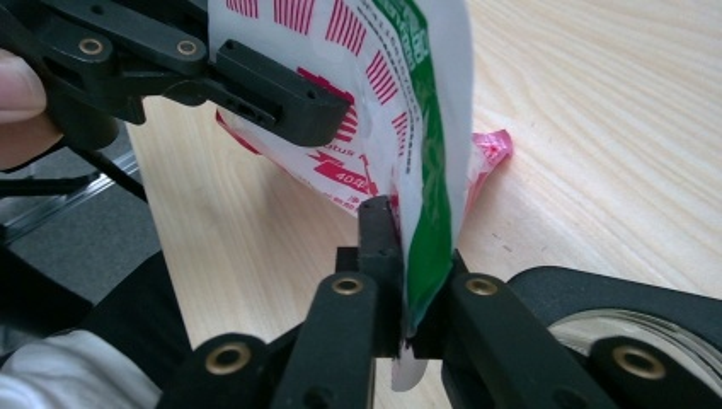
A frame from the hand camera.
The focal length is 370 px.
| deeper object, the surface at [557, 91] vs the surface at [659, 201] | the surface at [557, 91] |
| foreground pick, the surface at [205, 45] vs the surface at [697, 181] | the surface at [205, 45] |
| farther target (the surface at [223, 302], the surface at [92, 50]) | the surface at [223, 302] |
| the surface at [697, 181] distance from the surface at [92, 50] | 26.1 cm |
